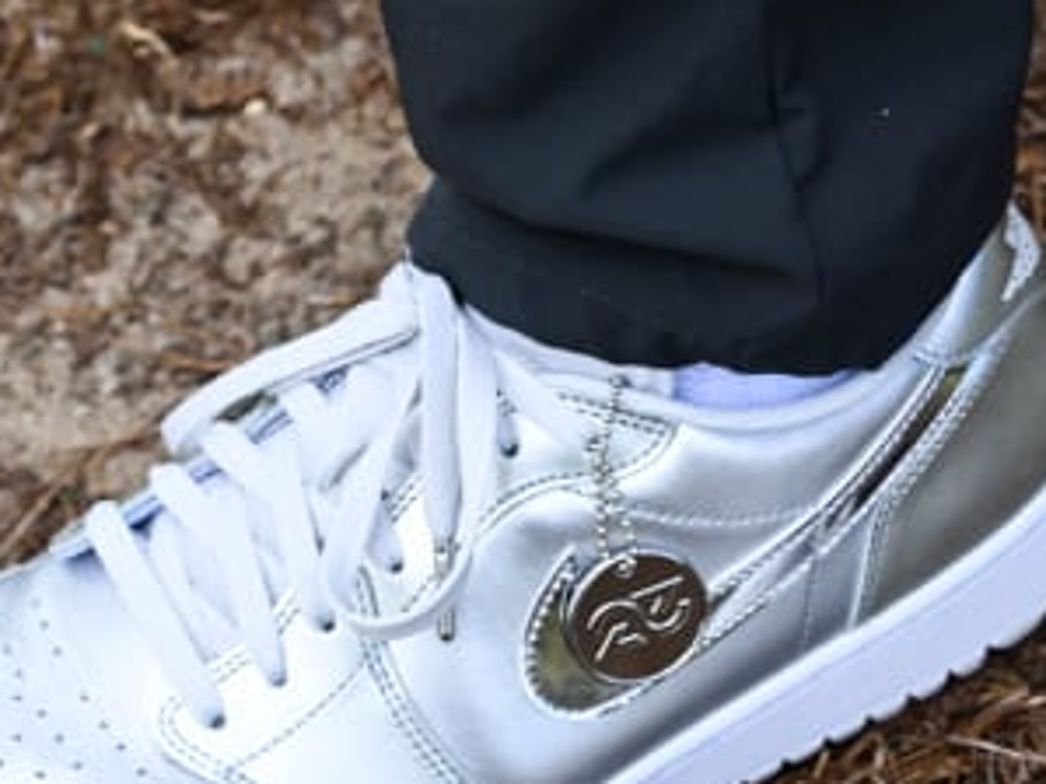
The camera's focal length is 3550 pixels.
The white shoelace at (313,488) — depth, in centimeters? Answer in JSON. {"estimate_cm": 73.0}
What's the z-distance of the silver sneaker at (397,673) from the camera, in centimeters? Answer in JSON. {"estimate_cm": 72.7}
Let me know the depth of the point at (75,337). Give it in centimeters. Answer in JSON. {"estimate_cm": 86.8}
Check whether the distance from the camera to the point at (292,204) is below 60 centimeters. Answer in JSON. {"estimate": false}
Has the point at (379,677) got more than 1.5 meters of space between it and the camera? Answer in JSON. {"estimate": false}
